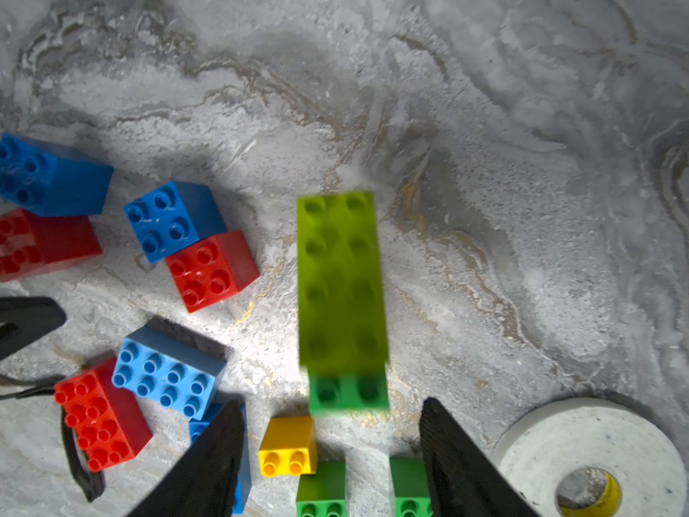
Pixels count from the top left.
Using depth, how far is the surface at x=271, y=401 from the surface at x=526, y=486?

Around 179 millimetres.

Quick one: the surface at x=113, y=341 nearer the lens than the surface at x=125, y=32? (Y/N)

N

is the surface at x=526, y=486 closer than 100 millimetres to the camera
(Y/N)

N

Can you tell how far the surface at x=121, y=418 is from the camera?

The camera is 193 millimetres from the surface at x=121, y=418.

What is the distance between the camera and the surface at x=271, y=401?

That's 206 millimetres.

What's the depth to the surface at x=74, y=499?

Roughly 222 millimetres from the viewpoint.

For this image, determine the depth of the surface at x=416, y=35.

Its depth is about 168 millimetres.

